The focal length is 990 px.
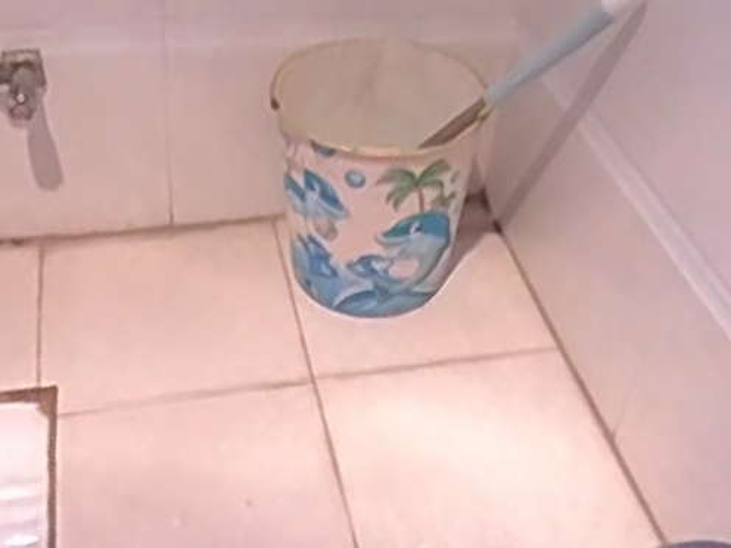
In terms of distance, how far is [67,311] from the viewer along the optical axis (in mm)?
1236

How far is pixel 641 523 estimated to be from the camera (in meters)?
1.044

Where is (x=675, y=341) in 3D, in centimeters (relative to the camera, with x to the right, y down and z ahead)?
(30.6, 6.6, 97.9)

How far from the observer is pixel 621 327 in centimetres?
109.5

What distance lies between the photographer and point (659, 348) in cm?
101.4

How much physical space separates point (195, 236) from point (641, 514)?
26.94 inches

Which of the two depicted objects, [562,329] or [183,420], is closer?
[183,420]

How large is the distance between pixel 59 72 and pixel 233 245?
12.57 inches

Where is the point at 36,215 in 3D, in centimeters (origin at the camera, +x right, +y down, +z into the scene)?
(-43.6, -7.7, 131.8)

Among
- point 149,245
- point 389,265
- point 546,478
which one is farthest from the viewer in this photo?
point 149,245

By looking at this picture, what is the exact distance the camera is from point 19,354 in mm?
1181

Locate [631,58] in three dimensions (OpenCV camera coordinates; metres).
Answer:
(0.280, -0.227, 1.043)

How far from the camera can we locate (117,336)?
1202 mm

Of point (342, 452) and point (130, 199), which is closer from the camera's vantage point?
point (342, 452)

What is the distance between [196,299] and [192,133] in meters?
0.226

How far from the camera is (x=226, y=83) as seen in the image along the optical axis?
1.272 metres

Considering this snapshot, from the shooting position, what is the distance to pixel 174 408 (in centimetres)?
112.7

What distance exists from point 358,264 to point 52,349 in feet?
1.247

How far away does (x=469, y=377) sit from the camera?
1189mm

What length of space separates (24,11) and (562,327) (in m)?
0.740

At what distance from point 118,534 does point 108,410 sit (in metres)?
0.170

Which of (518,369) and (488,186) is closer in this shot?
(518,369)

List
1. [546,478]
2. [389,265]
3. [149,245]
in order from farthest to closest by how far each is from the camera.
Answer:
[149,245], [389,265], [546,478]
